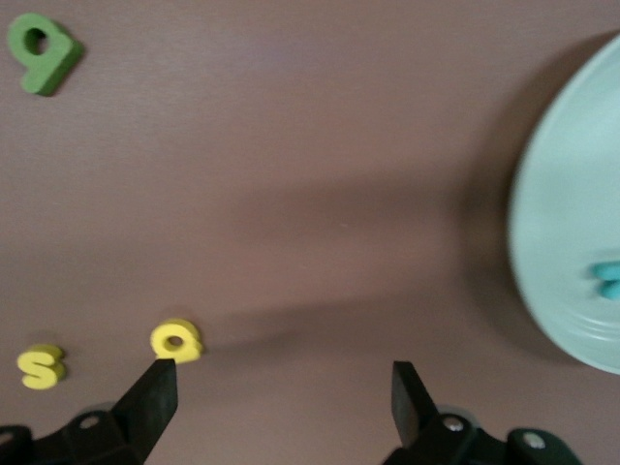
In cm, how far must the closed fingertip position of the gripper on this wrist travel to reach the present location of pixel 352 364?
7.8

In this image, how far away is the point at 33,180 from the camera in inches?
7.64

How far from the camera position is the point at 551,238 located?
20.7 cm

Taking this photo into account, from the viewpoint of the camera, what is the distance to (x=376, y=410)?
0.785 ft

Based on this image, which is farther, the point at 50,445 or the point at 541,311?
the point at 541,311

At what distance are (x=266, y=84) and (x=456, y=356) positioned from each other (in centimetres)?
19.4

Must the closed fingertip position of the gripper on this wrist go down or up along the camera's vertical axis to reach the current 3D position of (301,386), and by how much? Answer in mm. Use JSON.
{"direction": "down", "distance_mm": 35}

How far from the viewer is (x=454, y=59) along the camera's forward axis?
19.0 centimetres

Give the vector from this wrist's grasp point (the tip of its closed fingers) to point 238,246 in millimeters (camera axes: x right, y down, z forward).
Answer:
(-30, -53, 45)

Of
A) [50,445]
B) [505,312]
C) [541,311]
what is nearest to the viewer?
[50,445]

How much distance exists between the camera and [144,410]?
121mm

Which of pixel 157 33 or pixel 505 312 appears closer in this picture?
pixel 157 33

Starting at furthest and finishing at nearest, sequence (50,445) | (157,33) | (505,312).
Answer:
(505,312) > (157,33) > (50,445)

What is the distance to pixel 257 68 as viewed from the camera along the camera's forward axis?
0.187m

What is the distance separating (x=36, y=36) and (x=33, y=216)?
89 mm

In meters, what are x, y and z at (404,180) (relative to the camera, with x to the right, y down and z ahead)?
(0.050, -0.029, 0.204)

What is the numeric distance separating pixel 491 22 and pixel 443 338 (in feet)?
0.576

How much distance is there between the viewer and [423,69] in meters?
0.191

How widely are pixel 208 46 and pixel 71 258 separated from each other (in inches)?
5.32

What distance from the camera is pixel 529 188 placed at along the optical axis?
0.631ft

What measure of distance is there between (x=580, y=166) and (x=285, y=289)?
6.86 inches

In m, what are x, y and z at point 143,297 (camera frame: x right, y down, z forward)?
(-0.096, 0.036, 0.213)

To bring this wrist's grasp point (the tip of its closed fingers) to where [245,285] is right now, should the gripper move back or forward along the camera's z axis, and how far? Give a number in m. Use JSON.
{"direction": "forward", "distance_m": 0.050}

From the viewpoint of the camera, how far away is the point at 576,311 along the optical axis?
0.219m

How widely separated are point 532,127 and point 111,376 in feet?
0.916

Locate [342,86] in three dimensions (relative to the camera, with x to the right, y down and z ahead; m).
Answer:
(0.015, -0.075, 0.191)
